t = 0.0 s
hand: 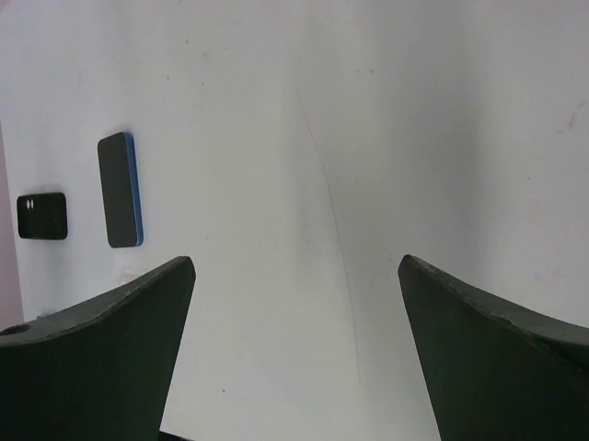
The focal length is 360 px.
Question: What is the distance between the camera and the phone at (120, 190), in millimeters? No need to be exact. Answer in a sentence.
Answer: In this image, the depth of the phone at (120, 190) is roughly 464 millimetres.

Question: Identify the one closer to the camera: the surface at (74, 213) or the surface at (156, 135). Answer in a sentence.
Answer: Weighing the surface at (74, 213) against the surface at (156, 135) for camera distance, the nearer is the surface at (156, 135).

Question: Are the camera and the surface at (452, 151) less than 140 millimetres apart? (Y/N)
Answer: N

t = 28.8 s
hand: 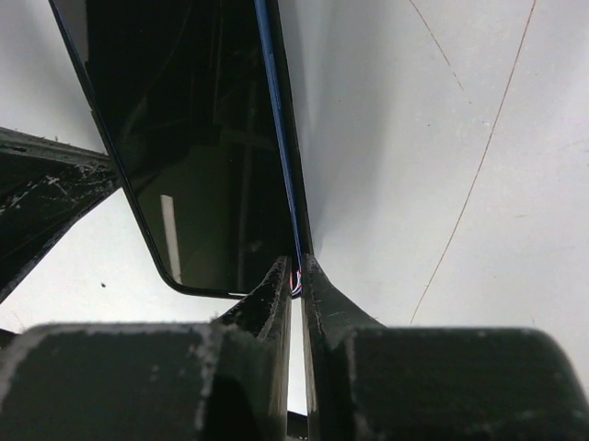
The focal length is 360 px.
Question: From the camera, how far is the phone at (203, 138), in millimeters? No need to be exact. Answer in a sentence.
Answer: Seen from the camera, the phone at (203, 138) lies at a depth of 138 millimetres.

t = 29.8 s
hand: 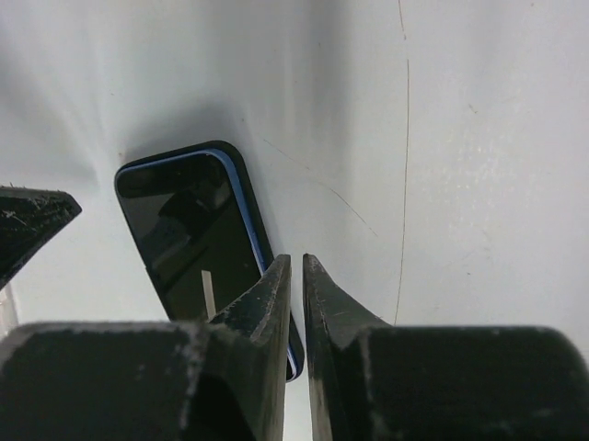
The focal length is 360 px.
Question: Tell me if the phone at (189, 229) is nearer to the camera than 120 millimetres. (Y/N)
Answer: N

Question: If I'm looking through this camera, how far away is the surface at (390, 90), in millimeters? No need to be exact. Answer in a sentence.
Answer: From where the picture was taken, the surface at (390, 90) is about 166 millimetres away.

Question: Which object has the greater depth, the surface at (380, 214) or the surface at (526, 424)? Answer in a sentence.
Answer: Of the surface at (380, 214) and the surface at (526, 424), the one farther from the camera is the surface at (380, 214).

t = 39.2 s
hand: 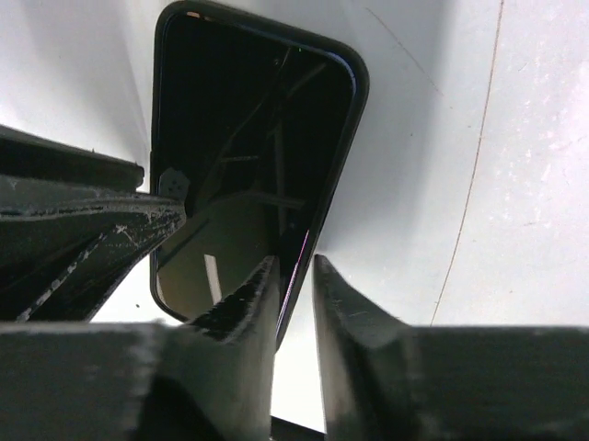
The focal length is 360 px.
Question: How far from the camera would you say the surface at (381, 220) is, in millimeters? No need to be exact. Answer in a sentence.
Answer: The distance from the camera to the surface at (381, 220) is 142 millimetres.

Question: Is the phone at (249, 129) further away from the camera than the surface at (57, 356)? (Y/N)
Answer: Y

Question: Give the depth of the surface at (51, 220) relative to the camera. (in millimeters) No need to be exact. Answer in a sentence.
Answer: The surface at (51, 220) lies at roughly 100 millimetres from the camera.

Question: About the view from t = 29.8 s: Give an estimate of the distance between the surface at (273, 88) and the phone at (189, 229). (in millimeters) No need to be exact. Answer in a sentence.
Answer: The estimated distance from the phone at (189, 229) to the surface at (273, 88) is 87 millimetres.

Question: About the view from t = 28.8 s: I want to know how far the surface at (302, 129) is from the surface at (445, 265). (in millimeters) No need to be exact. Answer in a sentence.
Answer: The surface at (302, 129) and the surface at (445, 265) are 84 millimetres apart.

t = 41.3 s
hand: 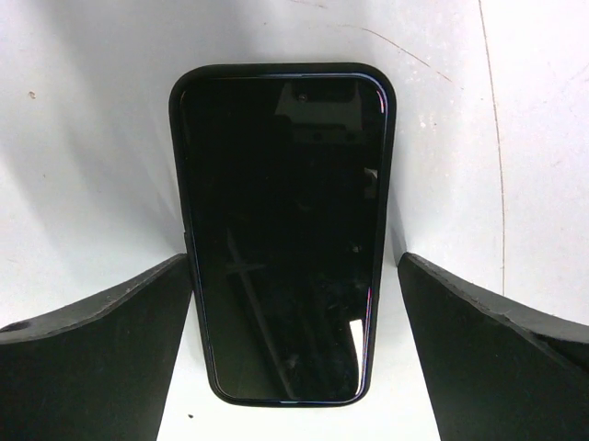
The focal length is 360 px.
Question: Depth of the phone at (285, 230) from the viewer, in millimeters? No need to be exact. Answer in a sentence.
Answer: From the lens, the phone at (285, 230) is about 137 millimetres away.

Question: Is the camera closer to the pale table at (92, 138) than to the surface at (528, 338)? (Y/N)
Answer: N

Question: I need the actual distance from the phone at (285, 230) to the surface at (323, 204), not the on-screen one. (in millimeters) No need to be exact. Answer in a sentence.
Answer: The distance separating the phone at (285, 230) and the surface at (323, 204) is roughly 18 millimetres.

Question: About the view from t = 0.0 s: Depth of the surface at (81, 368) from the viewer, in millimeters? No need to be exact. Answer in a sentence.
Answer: The camera sees the surface at (81, 368) at a depth of 73 millimetres.

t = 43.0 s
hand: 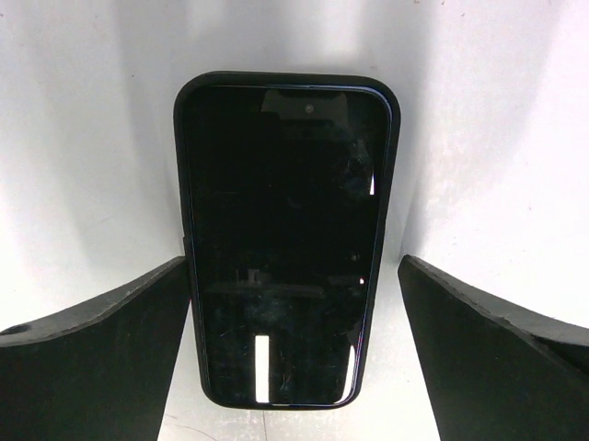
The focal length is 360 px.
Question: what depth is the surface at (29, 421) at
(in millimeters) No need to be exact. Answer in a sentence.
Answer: From the viewpoint of this photo, the surface at (29, 421) is 63 millimetres away.

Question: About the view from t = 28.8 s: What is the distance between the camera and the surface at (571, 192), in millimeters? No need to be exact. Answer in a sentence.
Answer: From the lens, the surface at (571, 192) is about 127 millimetres away.

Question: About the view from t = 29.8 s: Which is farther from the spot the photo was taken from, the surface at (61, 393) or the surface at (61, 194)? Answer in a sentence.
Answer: Between the surface at (61, 393) and the surface at (61, 194), the object deeper in the scene is the surface at (61, 194).

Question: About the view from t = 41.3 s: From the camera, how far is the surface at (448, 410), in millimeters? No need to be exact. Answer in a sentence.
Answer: The surface at (448, 410) has a depth from the camera of 101 millimetres.

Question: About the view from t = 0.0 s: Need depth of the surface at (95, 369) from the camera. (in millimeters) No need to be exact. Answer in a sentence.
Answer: The range from the camera to the surface at (95, 369) is 78 millimetres.

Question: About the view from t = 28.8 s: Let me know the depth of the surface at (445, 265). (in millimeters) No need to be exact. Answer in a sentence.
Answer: The image puts the surface at (445, 265) at a depth of 152 millimetres.

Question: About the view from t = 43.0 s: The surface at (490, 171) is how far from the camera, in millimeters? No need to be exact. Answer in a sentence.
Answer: Seen from the camera, the surface at (490, 171) lies at a depth of 142 millimetres.

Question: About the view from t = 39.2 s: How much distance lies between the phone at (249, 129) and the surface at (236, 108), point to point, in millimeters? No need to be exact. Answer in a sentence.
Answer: The real-world distance between the phone at (249, 129) and the surface at (236, 108) is approximately 9 millimetres.

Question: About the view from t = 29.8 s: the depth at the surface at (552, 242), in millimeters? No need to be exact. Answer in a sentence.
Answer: The scene depth at the surface at (552, 242) is 173 millimetres.

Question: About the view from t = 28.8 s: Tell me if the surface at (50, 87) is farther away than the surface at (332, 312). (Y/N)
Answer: Y

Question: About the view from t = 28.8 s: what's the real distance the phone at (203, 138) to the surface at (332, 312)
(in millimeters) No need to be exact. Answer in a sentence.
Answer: The segment joining the phone at (203, 138) and the surface at (332, 312) has a length of 87 millimetres.

